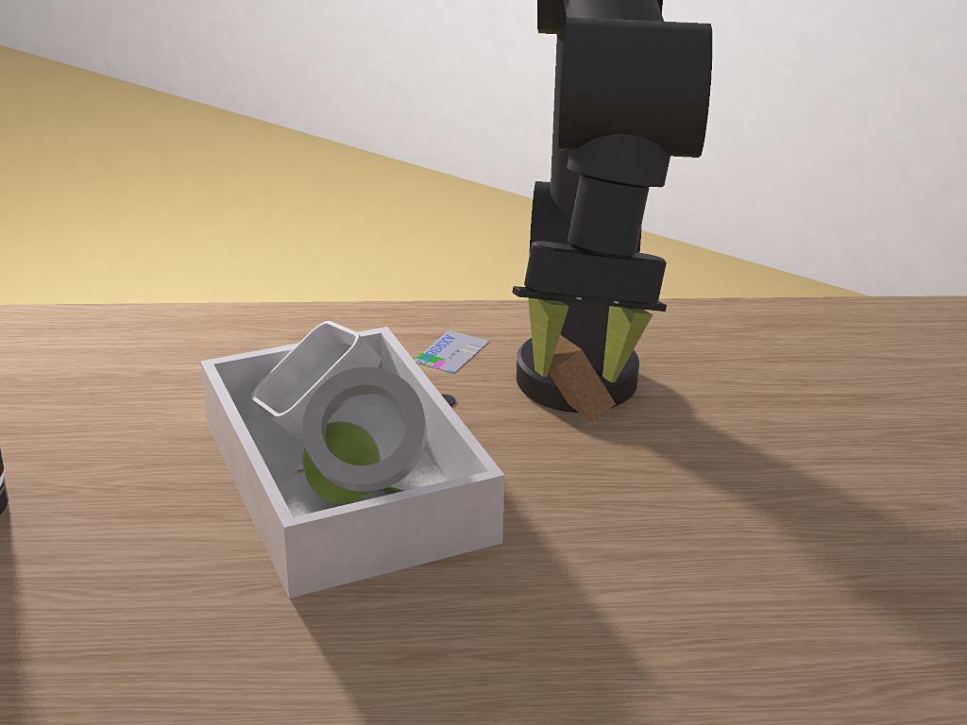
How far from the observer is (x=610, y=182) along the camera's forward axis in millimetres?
993

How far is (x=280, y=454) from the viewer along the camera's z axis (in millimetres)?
1281

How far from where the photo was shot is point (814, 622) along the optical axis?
108.1cm

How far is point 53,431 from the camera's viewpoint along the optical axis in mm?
1315

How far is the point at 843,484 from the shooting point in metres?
1.258

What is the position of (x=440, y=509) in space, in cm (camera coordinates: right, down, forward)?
(-3.7, 12.8, 111.8)

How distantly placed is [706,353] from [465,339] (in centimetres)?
28.0

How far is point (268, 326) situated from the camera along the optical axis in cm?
152.3

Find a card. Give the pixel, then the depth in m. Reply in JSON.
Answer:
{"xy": [450, 351], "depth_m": 1.475}

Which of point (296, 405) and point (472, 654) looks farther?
point (296, 405)

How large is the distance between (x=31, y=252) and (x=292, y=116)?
1246 millimetres

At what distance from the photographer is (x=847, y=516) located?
1212mm

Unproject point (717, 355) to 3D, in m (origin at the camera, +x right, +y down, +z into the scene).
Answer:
(0.269, -0.008, 1.481)

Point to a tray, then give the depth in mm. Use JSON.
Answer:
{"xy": [309, 371], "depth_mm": 1313}

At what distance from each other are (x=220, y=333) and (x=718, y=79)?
2386 millimetres

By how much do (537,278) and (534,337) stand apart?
0.059 meters

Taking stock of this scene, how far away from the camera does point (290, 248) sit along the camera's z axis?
3742mm

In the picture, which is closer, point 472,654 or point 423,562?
point 472,654

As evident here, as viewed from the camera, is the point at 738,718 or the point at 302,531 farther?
the point at 302,531
